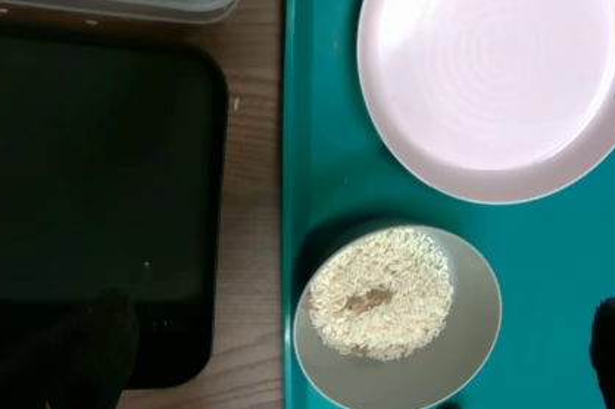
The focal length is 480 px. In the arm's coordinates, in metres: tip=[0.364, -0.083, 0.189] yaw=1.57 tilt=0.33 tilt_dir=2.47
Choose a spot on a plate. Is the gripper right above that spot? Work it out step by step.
Plate: at (509, 18)
Where the gripper would land: (297, 141)
Gap right in the picture ≈ 0.127 m
Gap up in the picture ≈ 0.071 m
Picture right, in the arm's axes = (cos(yaw), sin(yaw)) = (cos(1.57), sin(1.57)) = (0.001, 1.000)
Picture up, in the arm's axes = (-sin(yaw), cos(yaw)) = (-1.000, 0.001)
Move = gap right × picture right + gap up × picture up = 0.127 × (0.001, 1.000) + 0.071 × (-1.000, 0.001) = (-0.071, 0.127) m
Goal = tip + move = (0.364, -0.083) + (-0.071, 0.127) = (0.293, 0.044) m
Distance to move = √((-0.071)² + 0.127²) = 0.145 m
Lined up (within 0.02 m)? 0.145 ≥ 0.02, so no
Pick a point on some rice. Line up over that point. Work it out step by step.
Rice: at (380, 300)
Where the gripper would land: (297, 141)
Gap right in the picture ≈ 0.048 m
Gap up in the picture ≈ -0.099 m
Picture right, in the arm's axes = (cos(yaw), sin(yaw)) = (cos(1.57), sin(1.57)) = (0.001, 1.000)
Picture up, in the arm's axes = (-sin(yaw), cos(yaw)) = (-1.000, 0.001)
Move = gap right × picture right + gap up × picture up = 0.048 × (0.001, 1.000) + (-0.099) × (-1.000, 0.001) = (0.099, 0.048) m
Goal = tip + move = (0.364, -0.083) + (0.099, 0.048) = (0.463, -0.035) m
Distance to move = √(0.099² + 0.048²) = 0.110 m
Lined up already (within 0.02 m)? 0.110 ≥ 0.02, so no
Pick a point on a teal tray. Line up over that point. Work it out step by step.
Teal tray: at (562, 243)
Where the gripper would land: (297, 141)
Gap right in the picture ≈ 0.182 m
Gap up in the picture ≈ -0.079 m
Picture right, in the arm's axes = (cos(yaw), sin(yaw)) = (cos(1.57), sin(1.57)) = (0.001, 1.000)
Picture up, in the arm's axes = (-sin(yaw), cos(yaw)) = (-1.000, 0.001)
Move = gap right × picture right + gap up × picture up = 0.182 × (0.001, 1.000) + (-0.079) × (-1.000, 0.001) = (0.079, 0.182) m
Goal = tip + move = (0.364, -0.083) + (0.079, 0.182) = (0.443, 0.099) m
Distance to move = √(0.079² + 0.182²) = 0.198 m
Lined up already (within 0.02 m)? 0.198 ≥ 0.02, so no
